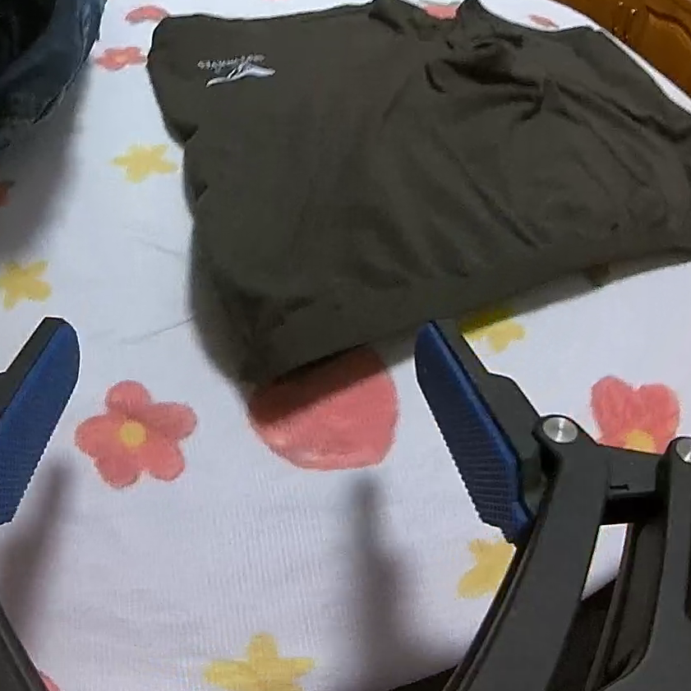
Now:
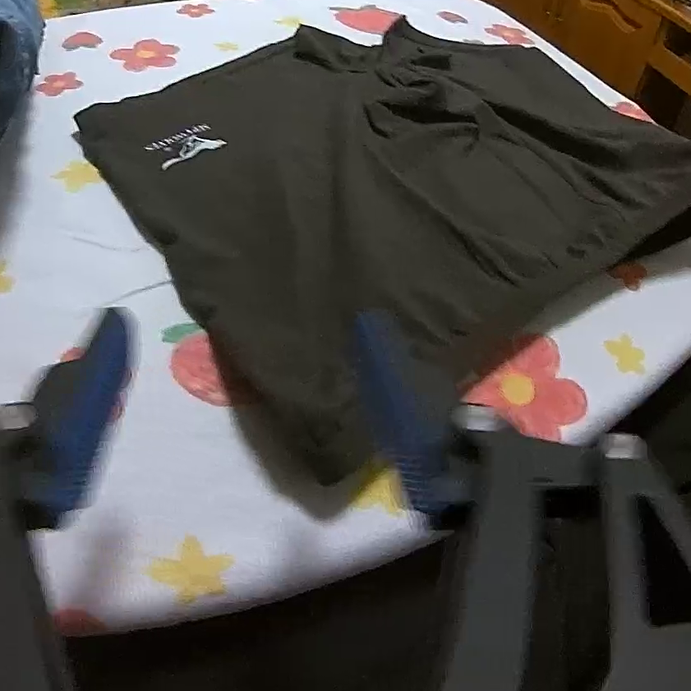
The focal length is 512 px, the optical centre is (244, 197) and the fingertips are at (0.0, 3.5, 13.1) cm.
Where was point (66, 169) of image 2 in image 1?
[126, 155]
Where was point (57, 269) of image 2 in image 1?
[106, 276]
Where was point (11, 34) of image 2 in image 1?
out of view
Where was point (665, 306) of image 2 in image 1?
out of view
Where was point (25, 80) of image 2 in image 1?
[83, 41]
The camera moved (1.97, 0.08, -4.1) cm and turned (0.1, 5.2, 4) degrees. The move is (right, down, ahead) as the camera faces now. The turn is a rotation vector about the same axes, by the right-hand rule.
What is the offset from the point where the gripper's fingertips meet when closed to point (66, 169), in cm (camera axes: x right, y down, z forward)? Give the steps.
Same point in image 1: (126, 155)
Lens distortion: small
Corrected for the turn = (126, 155) rotated by (-0.1, -5.2, -4) degrees = (73, 165)
Parallax in x = 73 − 66 = 7 px, too small to triangulate
Depth by eye ≈ 25.8 cm
Right of the camera ≈ -9.4 cm
Down from the camera ≈ -1.5 cm
From the fingertips = (right, down, depth) − fingertips = (-9.4, -1.5, 25.8) − (0.0, 3.5, 13.1) = (-9.4, -5.0, 12.7) cm
Would closing now pinch that exact spot? no
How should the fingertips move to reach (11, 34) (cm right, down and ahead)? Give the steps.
Same point in image 1: out of view, so can't triangulate
Depth by eye ≈ 17.9 cm
Right of the camera ≈ -9.2 cm
Down from the camera ≈ -6.4 cm
From the fingertips = (right, down, depth) − fingertips = (-9.2, -6.4, 17.9) − (0.0, 3.5, 13.1) = (-9.2, -9.9, 4.8) cm
Would closing now pinch that exact spot? no
